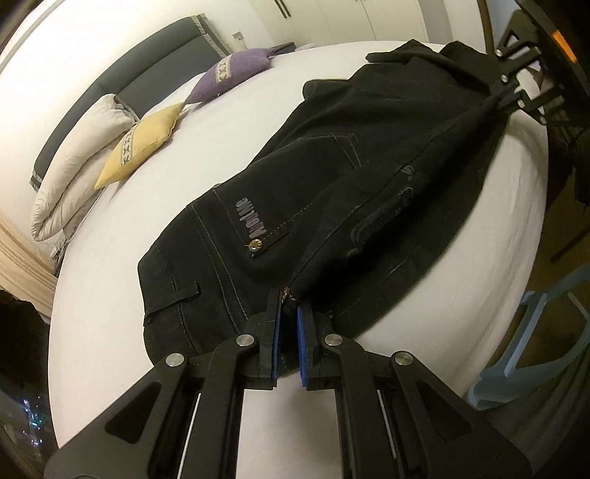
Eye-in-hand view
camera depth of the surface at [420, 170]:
14.4 cm.
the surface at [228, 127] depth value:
51.0 cm.
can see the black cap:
No.
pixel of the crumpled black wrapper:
Not visible.
